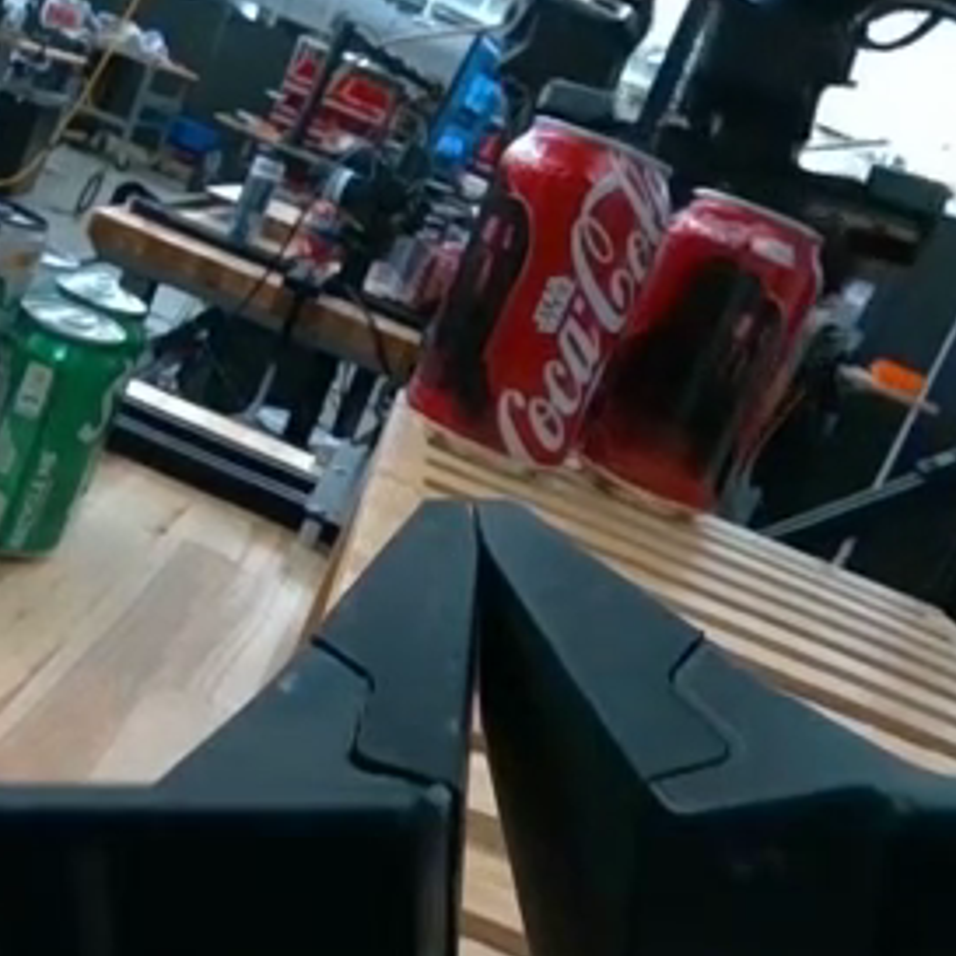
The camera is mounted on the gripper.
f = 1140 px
Question: Not the length, the width: how wide is the red can at [572, 218] in cm?
Answer: 6.7cm

Question: The red can at [572, 218] is how far from the camera in cm?
Answer: 42.0cm

Question: Length of the red can at [572, 218] in cm?
Answer: 12.2cm

